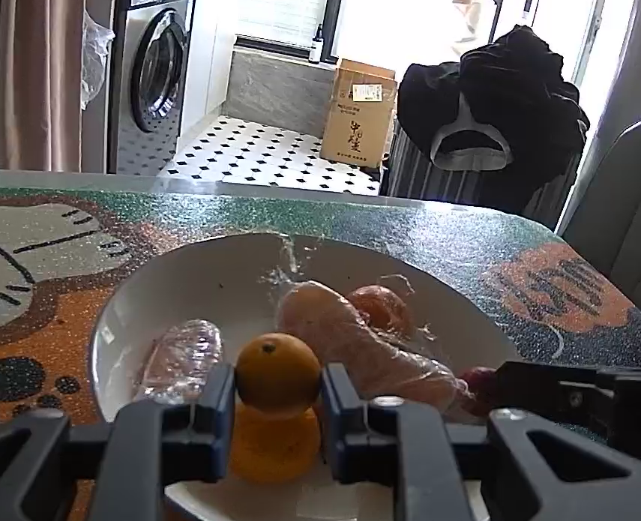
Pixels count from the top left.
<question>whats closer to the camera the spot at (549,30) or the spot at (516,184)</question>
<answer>The spot at (516,184).</answer>
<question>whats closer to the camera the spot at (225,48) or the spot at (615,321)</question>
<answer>The spot at (615,321).</answer>
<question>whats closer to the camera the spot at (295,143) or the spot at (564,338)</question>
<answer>The spot at (564,338).</answer>
